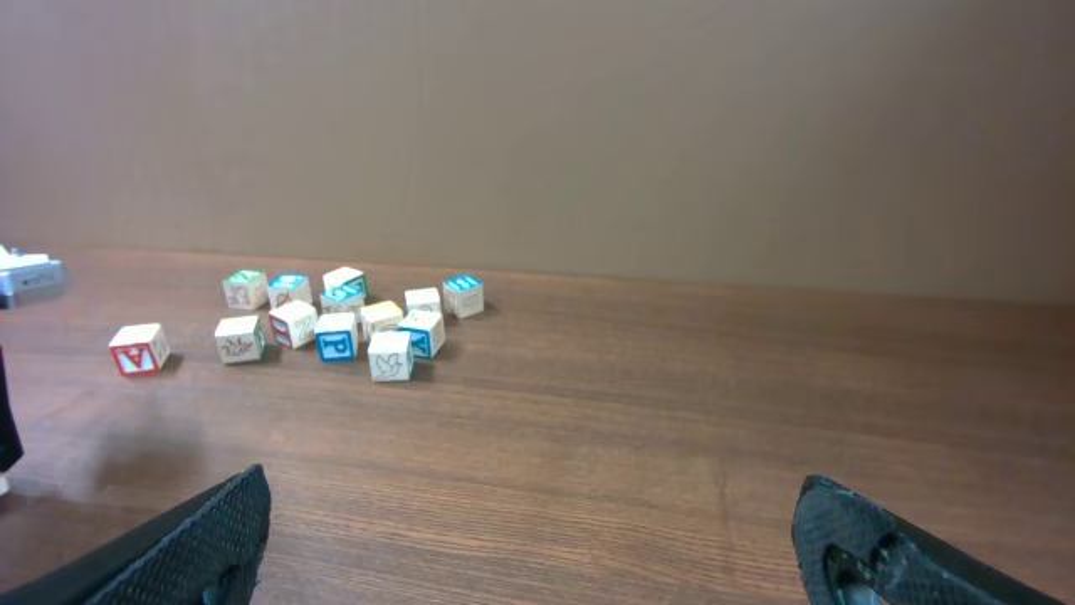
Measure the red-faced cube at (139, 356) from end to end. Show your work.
True span ≈ 4.4 cm
Endpoints: (135, 324), (143, 376)
Span in pixels = √((143 - 135)² + (376 - 324)²) = 53 px
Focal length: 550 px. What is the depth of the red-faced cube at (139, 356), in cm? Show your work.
Distance from the camera = focal length × true span / span in pixels = 550 × 4.4 / 53 = 45.7 cm
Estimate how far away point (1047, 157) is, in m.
0.505
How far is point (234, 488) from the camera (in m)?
0.084
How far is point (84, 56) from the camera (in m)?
0.598
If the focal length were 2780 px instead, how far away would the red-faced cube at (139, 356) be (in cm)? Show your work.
Distance from the camera = focal length × true span / span in pixels = 2780 × 4.4 / 53 = 230.8 cm
